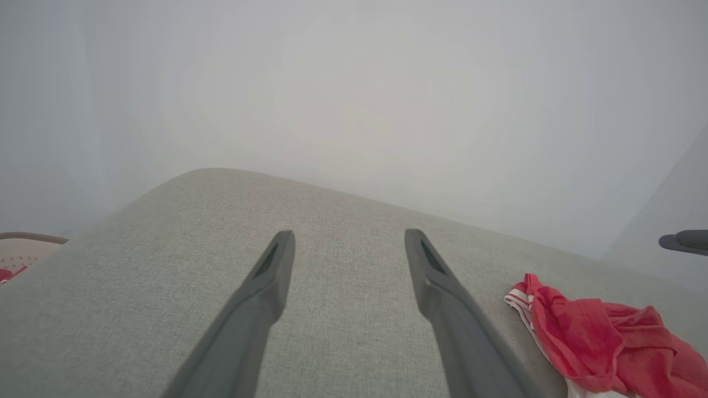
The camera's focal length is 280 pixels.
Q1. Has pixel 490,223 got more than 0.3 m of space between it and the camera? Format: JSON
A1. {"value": true}

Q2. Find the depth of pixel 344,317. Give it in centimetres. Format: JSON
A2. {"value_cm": 24.7}

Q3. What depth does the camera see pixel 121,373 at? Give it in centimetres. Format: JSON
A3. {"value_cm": 18.1}

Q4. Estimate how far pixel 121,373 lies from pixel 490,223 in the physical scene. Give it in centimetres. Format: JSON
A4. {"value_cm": 72.8}

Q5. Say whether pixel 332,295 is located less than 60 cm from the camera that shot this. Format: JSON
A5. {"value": true}

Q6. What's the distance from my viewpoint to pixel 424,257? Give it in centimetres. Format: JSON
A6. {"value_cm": 8.9}

